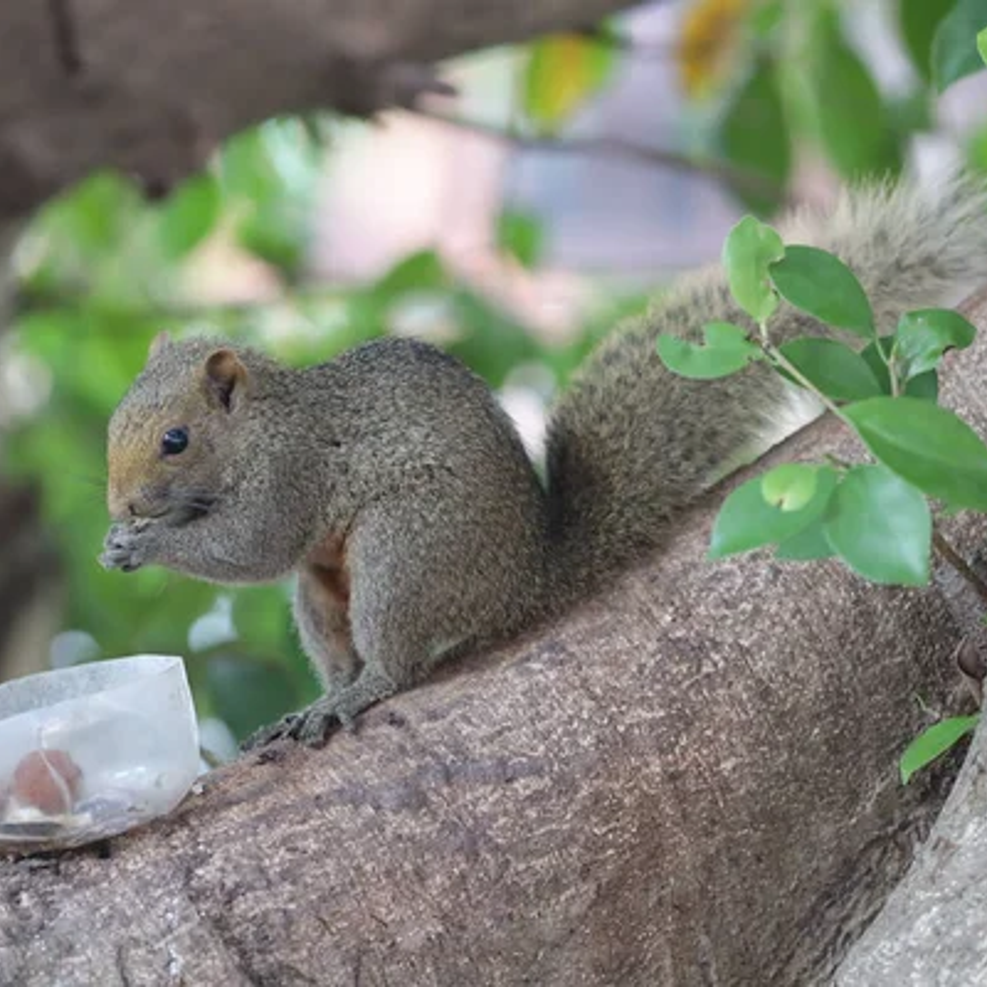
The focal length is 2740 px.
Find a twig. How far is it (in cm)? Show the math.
Position in the image: (613, 151)
Edges: (418, 114), (780, 188)
Size in pixels = sqrt((780 - 418)^2 + (188 - 114)^2) = 369 px
Real size: about 17.1 cm
Distance = focal length * real size / size in pixels = 2740 * 17.1 / 369 = 127.0 cm
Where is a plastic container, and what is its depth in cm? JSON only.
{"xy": [62, 756], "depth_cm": 76.8}
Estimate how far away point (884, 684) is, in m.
0.803
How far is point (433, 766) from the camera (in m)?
0.778
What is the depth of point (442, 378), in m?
0.950
